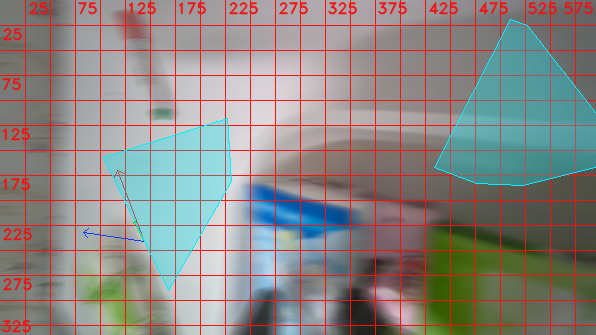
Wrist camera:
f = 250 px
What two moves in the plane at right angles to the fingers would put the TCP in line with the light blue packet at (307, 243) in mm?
Go 0 mm to the right and 27 mm up.
